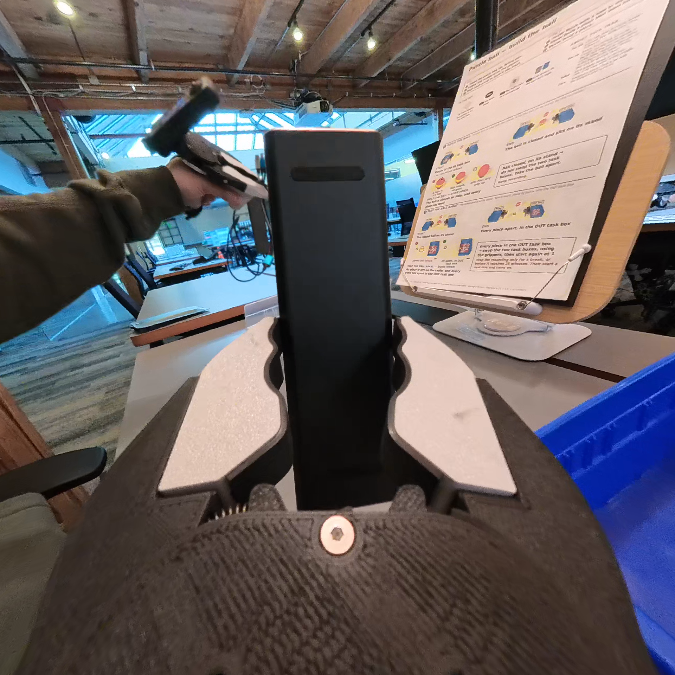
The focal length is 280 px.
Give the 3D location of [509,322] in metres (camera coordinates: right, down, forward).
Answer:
(0.330, -0.029, 0.543)

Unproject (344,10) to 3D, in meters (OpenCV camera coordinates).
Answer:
(0.089, -4.262, 3.689)

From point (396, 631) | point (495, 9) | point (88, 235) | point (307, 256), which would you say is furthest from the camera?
point (495, 9)

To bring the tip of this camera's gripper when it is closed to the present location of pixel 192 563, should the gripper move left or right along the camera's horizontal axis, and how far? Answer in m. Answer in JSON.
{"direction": "left", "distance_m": 0.024}

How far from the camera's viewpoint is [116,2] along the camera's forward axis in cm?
305.8

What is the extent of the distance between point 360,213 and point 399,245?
2.47m

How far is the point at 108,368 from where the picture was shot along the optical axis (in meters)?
2.88

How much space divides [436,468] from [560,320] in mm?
389

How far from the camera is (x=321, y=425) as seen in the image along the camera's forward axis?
12.5 centimetres

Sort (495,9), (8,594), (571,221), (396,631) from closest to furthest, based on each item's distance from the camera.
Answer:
(396,631) → (8,594) → (571,221) → (495,9)

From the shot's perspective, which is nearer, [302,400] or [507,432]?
[507,432]

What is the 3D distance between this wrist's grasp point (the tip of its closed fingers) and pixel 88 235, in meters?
0.44

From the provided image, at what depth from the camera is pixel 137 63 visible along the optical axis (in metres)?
3.79

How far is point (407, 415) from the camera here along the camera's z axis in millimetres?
78

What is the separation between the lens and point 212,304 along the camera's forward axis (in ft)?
3.31

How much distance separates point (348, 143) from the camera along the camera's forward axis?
10.9cm

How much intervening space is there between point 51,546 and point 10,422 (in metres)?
0.76

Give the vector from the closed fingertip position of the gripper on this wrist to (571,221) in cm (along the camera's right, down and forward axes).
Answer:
(29.2, -13.7, 20.9)

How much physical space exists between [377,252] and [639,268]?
7.108ft

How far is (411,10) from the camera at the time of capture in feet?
13.22

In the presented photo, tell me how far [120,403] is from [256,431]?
105.26 inches

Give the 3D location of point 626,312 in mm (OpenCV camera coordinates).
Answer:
(1988, -175, 1950)

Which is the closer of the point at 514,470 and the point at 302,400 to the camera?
the point at 514,470

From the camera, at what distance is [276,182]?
0.359ft

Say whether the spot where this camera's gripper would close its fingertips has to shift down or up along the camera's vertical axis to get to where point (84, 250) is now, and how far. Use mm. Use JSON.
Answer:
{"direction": "up", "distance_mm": 113}

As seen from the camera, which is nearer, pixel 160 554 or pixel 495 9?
pixel 160 554

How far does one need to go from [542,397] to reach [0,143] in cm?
757.3
